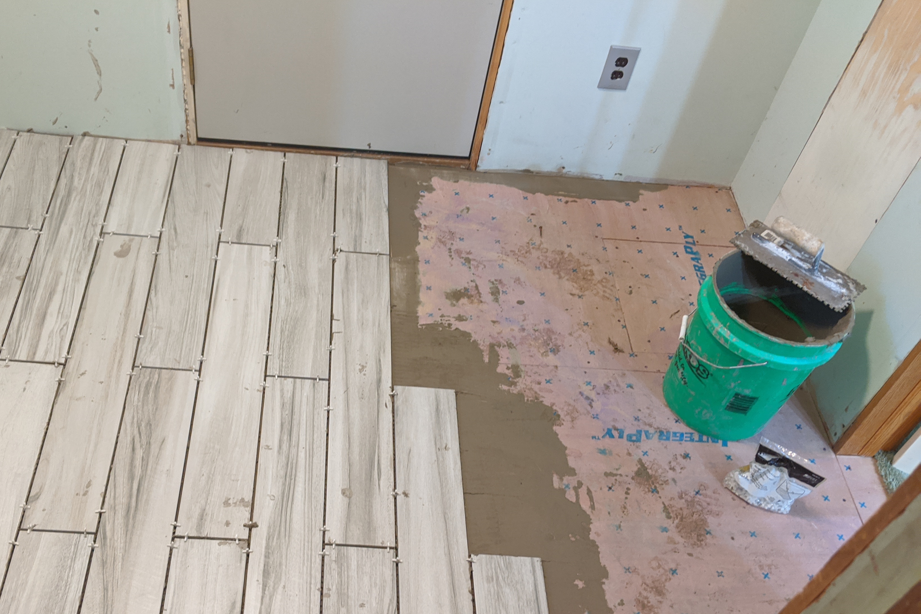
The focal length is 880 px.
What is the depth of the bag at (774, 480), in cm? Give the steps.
Endpoints: (797, 454), (748, 503)
True size: about 15.8 cm
Apparent size = sqrt((797 - 748)^2 + (503 - 454)^2) = 69 px
Distance = focal length * true size / apparent size = 880 * 15.8 / 69 = 201.5 cm
